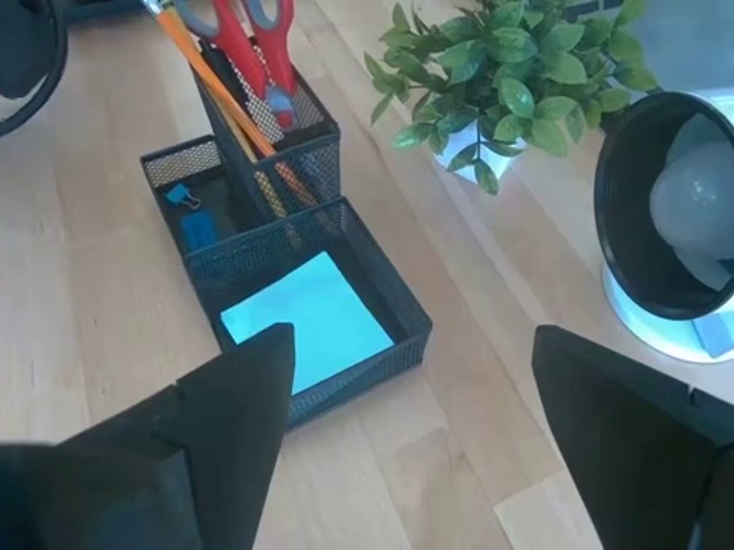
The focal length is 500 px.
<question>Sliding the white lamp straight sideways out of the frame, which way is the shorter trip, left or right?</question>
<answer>Right</answer>
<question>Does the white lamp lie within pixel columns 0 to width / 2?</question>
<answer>No</answer>
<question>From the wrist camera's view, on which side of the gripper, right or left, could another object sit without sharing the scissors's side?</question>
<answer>Right</answer>
